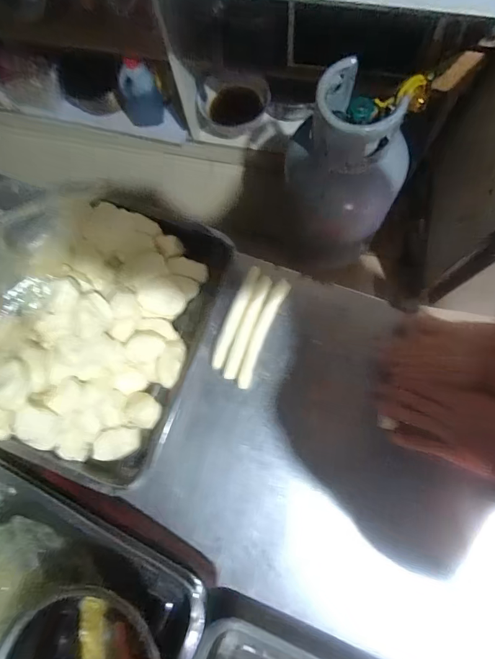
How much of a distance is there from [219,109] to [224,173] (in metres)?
0.225

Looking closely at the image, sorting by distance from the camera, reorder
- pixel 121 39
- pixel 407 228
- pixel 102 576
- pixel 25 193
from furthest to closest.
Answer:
pixel 407 228, pixel 121 39, pixel 25 193, pixel 102 576

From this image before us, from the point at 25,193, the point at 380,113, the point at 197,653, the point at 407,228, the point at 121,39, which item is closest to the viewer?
the point at 197,653

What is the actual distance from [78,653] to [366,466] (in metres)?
0.416

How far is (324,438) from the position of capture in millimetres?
501

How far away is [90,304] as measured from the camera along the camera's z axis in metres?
0.471

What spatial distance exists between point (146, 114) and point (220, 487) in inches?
53.34

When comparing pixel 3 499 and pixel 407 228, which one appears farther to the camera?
pixel 407 228

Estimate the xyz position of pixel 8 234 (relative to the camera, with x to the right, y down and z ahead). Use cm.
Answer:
(-30.3, -12.1, 47.0)

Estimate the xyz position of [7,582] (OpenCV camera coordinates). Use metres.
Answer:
(-0.297, 0.314, 0.460)

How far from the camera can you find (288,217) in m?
1.470

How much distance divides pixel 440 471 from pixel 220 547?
0.297m

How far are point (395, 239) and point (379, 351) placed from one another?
94.1 cm

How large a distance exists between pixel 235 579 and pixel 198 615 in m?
0.072

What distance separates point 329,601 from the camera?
47.9 centimetres

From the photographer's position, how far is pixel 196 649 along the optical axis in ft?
1.315

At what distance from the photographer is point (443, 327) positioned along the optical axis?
50.4 centimetres

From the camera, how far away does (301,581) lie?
0.481 metres

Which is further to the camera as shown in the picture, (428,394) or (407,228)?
(407,228)

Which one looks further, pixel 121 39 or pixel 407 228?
pixel 407 228

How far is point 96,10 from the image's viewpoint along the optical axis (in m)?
1.006

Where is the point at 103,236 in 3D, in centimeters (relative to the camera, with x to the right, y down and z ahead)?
(-19.9, -12.8, 51.0)

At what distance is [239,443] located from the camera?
1.683 feet
